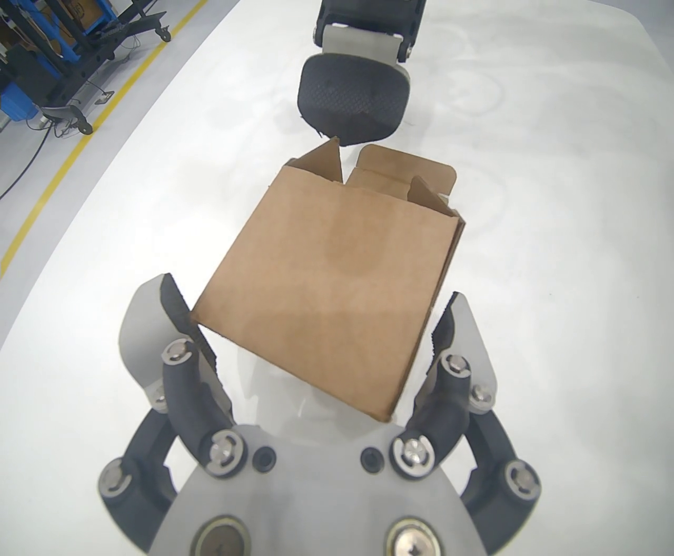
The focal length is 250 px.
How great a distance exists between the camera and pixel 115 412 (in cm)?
16.3

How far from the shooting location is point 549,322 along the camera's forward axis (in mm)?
152

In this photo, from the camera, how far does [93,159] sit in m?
1.311

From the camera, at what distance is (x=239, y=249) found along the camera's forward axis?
116 millimetres

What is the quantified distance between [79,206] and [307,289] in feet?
5.480

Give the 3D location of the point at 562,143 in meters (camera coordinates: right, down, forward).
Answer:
(0.206, -0.119, 0.199)

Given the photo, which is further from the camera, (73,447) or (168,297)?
(73,447)

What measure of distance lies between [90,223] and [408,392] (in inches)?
12.32

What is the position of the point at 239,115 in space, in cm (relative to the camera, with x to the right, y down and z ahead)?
(-8.7, -17.6, 25.9)

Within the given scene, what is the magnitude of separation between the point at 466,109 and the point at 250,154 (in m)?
0.206

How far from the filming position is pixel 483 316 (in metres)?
0.158

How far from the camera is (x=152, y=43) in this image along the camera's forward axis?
1.745 m

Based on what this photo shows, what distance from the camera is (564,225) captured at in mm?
174

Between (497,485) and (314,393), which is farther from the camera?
(314,393)

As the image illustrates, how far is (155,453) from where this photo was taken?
0.238 ft

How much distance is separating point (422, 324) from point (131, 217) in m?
0.262

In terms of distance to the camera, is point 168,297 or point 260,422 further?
point 260,422

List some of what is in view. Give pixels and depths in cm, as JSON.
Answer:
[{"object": "carton", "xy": [331, 273], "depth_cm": 10.8}]
